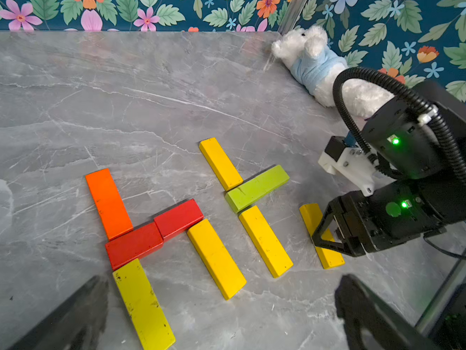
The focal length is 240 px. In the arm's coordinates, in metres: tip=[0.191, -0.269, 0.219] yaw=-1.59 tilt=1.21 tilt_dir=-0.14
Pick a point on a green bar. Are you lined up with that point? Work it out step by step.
Green bar: pixel (242, 197)
Going straight down, the gripper lands at: (168, 340)
Error right in the image ≈ 0.083 m
Error up in the image ≈ 0.165 m
Image right, in the arm's axes = (cos(yaw), sin(yaw)) = (cos(-1.59), sin(-1.59)) = (-0.019, -1.000)
Image up, in the arm's axes = (-sin(yaw), cos(yaw)) = (1.000, -0.019)
Move = error right × image right + error up × image up = 0.083 × (-0.019, -1.000) + 0.165 × (1.000, -0.019) = (0.163, -0.086) m
Goal = tip + move = (0.191, -0.269) + (0.163, -0.086) = (0.354, -0.355) m
Length of the move = √(0.163² + (-0.086)²) = 0.184 m
Lined up (within 0.02 m)? 0.184 ≥ 0.02, so no
